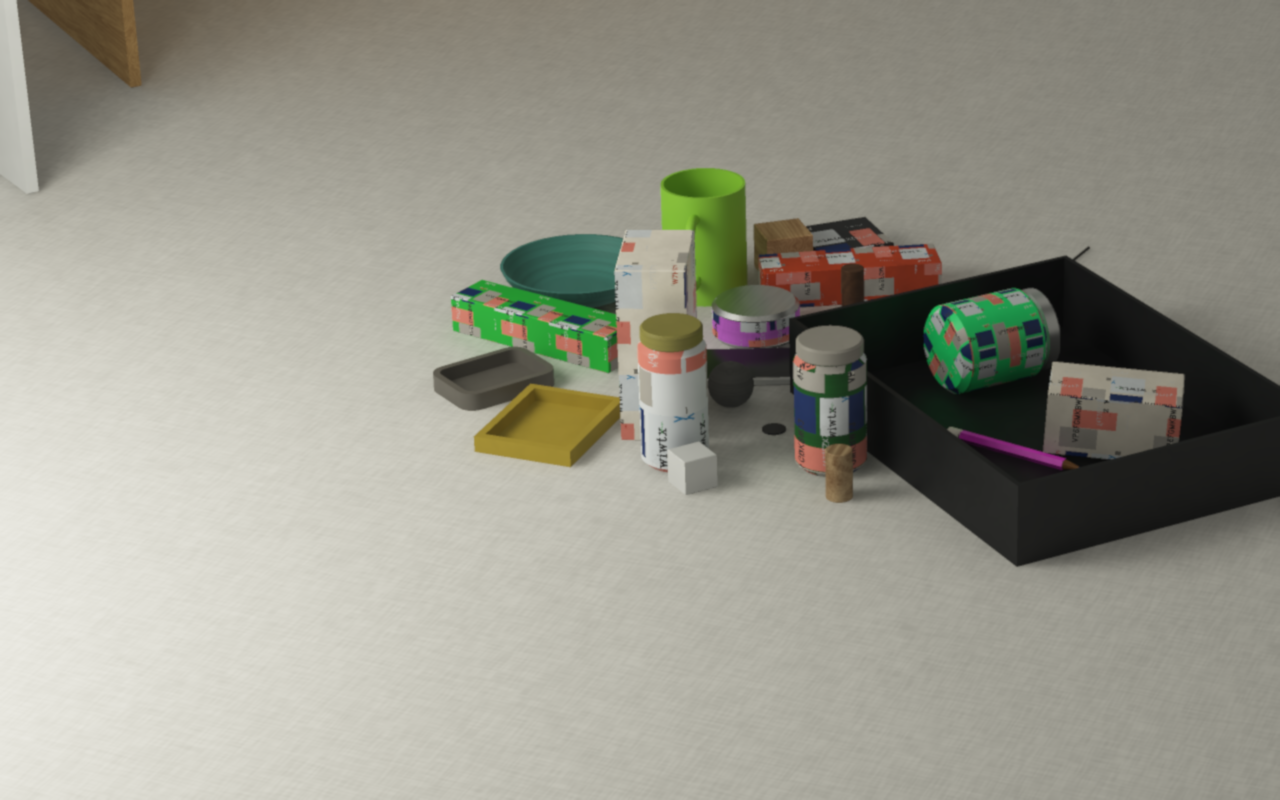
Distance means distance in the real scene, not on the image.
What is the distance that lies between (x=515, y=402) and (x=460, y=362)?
106 mm

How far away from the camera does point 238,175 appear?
11.985ft

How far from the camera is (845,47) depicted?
3975 millimetres

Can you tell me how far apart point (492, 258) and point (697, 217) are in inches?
10.85

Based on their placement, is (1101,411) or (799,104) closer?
(1101,411)

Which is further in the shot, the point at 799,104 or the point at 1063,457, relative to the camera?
the point at 799,104

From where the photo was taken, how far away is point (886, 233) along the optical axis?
3.44 m

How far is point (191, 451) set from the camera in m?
3.02

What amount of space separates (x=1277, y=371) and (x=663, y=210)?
617 mm

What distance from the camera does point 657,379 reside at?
2901 millimetres

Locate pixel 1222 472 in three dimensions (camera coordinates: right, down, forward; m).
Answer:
(0.495, 0.062, 2.821)

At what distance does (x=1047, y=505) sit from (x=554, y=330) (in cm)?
60.7

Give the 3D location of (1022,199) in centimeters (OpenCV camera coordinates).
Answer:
(40.4, -21.2, 350.9)

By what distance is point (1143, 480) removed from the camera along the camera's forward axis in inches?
109.66

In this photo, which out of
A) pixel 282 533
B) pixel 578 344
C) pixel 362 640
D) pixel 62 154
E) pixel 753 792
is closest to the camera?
pixel 753 792

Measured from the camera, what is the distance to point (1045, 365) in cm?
307.2

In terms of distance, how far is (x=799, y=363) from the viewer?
2893 millimetres

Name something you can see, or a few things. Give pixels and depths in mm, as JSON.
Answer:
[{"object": "mug", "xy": [712, 223], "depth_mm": 3242}, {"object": "tray", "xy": [549, 425], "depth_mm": 3034}]
